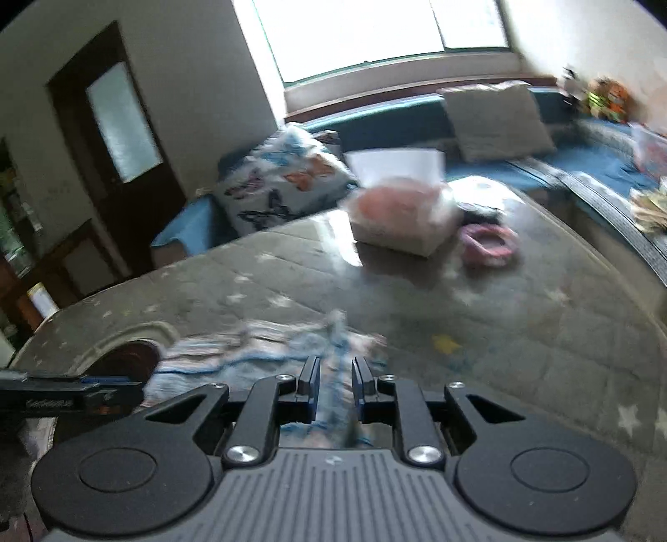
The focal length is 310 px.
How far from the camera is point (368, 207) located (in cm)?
35.4

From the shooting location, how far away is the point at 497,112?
1328mm

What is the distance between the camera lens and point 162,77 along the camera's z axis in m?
1.422

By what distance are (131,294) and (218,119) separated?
158.6 centimetres

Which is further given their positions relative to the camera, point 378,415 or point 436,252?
point 436,252

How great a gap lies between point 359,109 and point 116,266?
7.513 feet

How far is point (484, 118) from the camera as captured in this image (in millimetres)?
1373

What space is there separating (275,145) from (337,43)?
4.372 feet

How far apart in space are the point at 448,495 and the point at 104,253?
2.883 metres

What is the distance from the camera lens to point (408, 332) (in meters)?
0.252

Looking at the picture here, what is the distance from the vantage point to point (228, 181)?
58.98 inches

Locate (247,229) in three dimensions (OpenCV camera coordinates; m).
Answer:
(-0.406, -0.280, 1.409)

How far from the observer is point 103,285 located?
2.305m

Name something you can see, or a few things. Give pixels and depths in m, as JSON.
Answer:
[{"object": "cloth", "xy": [267, 355], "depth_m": 0.237}]

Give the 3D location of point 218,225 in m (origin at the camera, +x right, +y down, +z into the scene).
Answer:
(-0.594, -0.326, 1.508)

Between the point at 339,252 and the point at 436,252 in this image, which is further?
the point at 339,252

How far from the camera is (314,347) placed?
23.7 cm

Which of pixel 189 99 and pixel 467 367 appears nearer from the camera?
pixel 467 367
